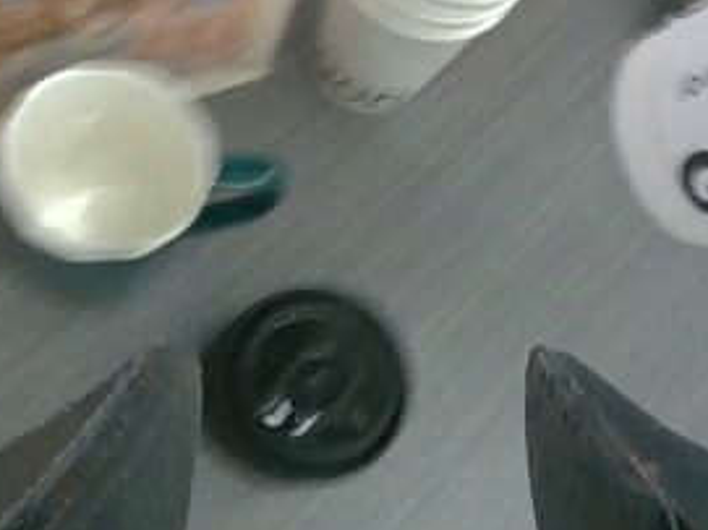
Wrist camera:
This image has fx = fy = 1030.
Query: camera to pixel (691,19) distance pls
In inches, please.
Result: Around 9.6 inches.
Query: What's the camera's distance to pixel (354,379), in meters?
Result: 0.453 meters, roughly.
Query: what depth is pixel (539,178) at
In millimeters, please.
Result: The depth is 594 millimeters.
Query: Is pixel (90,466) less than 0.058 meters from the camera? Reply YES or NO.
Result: NO
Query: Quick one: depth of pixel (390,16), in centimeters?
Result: Pixel (390,16) sits about 48.2 centimeters away.
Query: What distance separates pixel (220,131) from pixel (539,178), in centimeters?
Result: They're about 18.6 centimeters apart.
